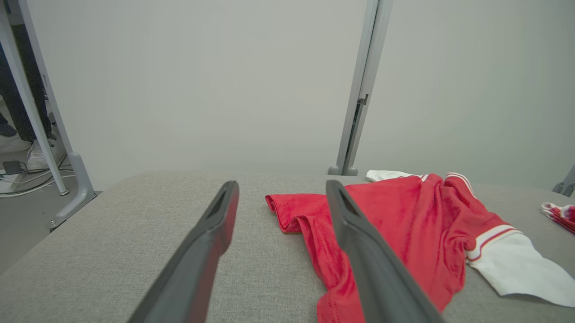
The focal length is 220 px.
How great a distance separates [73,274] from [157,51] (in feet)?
2.049

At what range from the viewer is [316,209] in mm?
300

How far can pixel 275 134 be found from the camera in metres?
0.752

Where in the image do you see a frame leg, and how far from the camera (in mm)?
(82,179), 812 mm

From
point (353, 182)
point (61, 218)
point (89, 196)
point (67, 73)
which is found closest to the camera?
point (353, 182)

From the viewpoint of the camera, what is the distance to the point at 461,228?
27.8cm

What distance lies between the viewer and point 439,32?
63.8cm

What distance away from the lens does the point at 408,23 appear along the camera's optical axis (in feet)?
2.057

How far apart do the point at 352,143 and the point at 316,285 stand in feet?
2.053

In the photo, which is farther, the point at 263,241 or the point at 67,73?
the point at 67,73

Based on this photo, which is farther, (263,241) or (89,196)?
(89,196)

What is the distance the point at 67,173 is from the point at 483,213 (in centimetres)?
168.1

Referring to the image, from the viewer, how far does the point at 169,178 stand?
429 mm

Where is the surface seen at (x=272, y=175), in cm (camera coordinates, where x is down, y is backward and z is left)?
(0.9, -46.7, 3.1)

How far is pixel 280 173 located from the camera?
1.557 ft

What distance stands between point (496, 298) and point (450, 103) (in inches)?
27.68

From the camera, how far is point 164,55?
631 millimetres

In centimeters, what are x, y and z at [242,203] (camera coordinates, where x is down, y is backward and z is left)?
(5.3, -35.5, 7.2)
